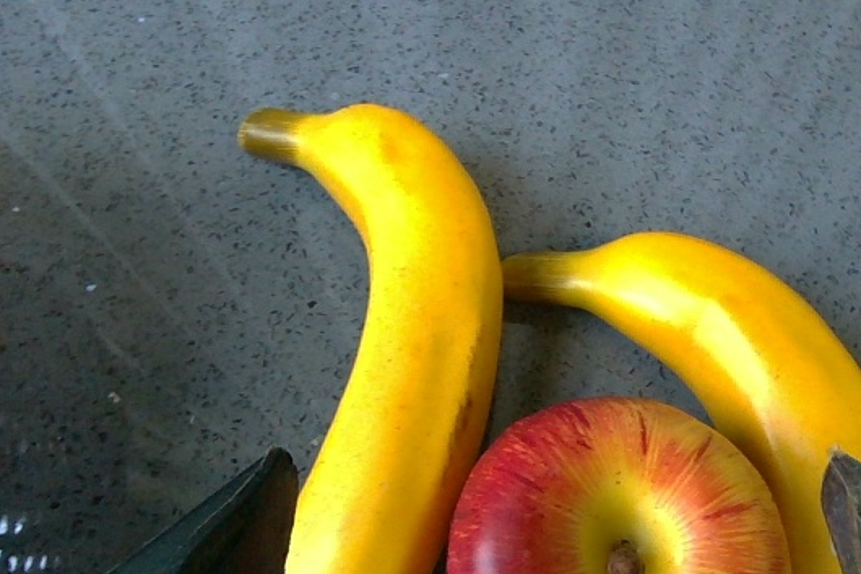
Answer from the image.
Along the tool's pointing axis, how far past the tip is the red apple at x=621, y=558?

About 0.8 cm along the axis.

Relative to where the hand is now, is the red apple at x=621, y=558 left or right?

Should be right.

